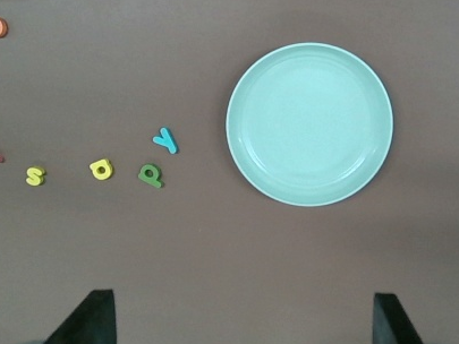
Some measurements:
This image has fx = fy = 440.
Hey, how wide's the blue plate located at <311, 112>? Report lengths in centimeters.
19.7 centimeters
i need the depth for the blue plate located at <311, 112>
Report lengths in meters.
0.542 meters
